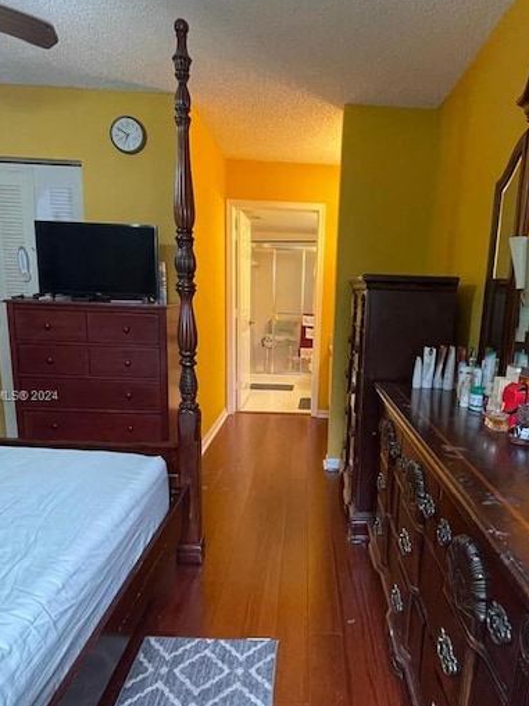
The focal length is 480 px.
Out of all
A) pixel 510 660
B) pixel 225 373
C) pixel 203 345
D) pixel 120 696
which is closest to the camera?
pixel 510 660

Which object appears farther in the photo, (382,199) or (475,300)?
(382,199)

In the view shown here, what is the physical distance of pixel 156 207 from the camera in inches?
139

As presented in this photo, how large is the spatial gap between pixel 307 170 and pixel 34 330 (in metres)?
2.88

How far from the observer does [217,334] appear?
468cm

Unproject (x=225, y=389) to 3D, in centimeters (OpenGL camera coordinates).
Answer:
(-38, -41, -513)

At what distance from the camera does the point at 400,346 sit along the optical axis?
2.46 m

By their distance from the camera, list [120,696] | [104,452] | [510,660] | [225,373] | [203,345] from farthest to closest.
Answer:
[225,373]
[203,345]
[104,452]
[120,696]
[510,660]

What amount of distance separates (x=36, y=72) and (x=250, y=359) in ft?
14.7

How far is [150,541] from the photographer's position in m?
1.81

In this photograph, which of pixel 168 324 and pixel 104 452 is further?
pixel 168 324

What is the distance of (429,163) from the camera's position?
328 centimetres

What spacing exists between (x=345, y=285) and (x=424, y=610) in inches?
96.2

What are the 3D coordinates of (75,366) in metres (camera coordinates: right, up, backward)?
(-1.17, -0.10, -3.23)

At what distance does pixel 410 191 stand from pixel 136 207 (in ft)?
6.17

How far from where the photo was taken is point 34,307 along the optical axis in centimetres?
320

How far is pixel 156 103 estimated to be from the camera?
137 inches

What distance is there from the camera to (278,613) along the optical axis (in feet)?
6.42

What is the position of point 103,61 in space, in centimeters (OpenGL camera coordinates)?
(-89, 164, -306)

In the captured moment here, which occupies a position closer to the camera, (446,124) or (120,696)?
(120,696)

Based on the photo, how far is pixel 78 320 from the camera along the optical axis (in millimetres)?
3188

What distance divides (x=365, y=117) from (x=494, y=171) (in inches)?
53.7

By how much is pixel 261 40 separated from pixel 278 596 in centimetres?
266
